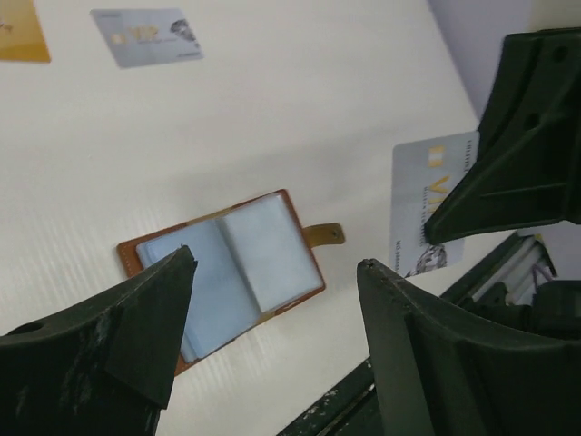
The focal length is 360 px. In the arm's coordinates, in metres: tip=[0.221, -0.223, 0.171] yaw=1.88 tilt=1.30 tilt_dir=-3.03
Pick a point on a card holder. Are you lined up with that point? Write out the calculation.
Card holder: pixel (251, 247)
Going straight down, the gripper lands at: (167, 306)
Offset right in the image ≈ 0.060 m
Offset up in the image ≈ 0.053 m
Image right, in the arm's axes = (cos(yaw), sin(yaw)) = (cos(1.88), sin(1.88)) = (-0.304, 0.953)
Image up, in the arm's axes = (-sin(yaw), cos(yaw)) = (-0.953, -0.304)
Move = offset right × image right + offset up × image up = 0.060 × (-0.304, 0.953) + 0.053 × (-0.953, -0.304) = (-0.069, 0.041) m
Goal = tip + move = (0.221, -0.223) + (-0.069, 0.041) = (0.152, -0.182) m
Distance to move = √((-0.069)² + 0.041²) = 0.080 m
Lined up (within 0.02 m)? 0.080 ≥ 0.02, so no
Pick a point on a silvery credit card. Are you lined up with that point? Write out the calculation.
Silvery credit card: pixel (142, 36)
Going straight down, the gripper lands at: (167, 306)
Offset right in the image ≈ -0.055 m
Offset up in the image ≈ 0.230 m
Image right, in the arm's axes = (cos(yaw), sin(yaw)) = (cos(1.88), sin(1.88)) = (-0.304, 0.953)
Image up, in the arm's axes = (-sin(yaw), cos(yaw)) = (-0.953, -0.304)
Move = offset right × image right + offset up × image up = -0.055 × (-0.304, 0.953) + 0.230 × (-0.953, -0.304) = (-0.202, -0.122) m
Goal = tip + move = (0.221, -0.223) + (-0.202, -0.122) = (0.019, -0.345) m
Distance to move = √((-0.202)² + (-0.122)²) = 0.236 m
Lined up (within 0.02 m)? 0.236 ≥ 0.02, so no
